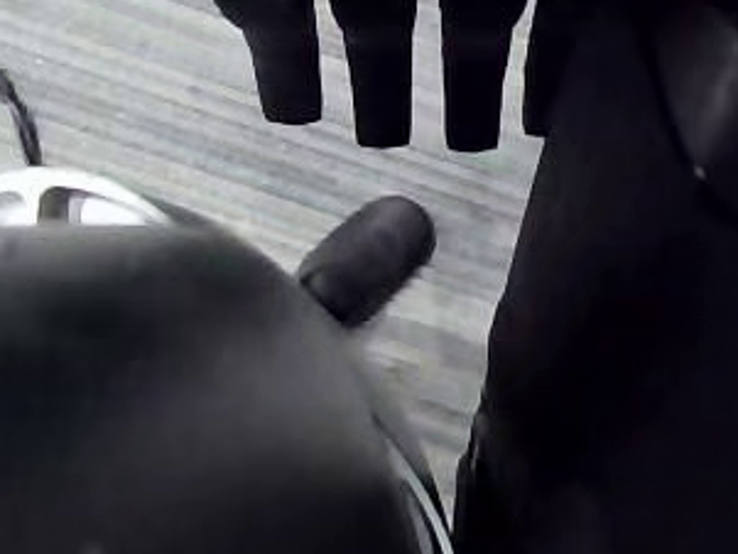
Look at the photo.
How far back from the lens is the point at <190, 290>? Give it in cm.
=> 11.1 cm
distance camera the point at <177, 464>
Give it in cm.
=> 9.3 cm
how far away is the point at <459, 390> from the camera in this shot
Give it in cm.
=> 62.2 cm
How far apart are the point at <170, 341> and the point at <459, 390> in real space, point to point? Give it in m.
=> 0.535 m
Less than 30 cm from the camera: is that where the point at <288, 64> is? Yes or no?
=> yes
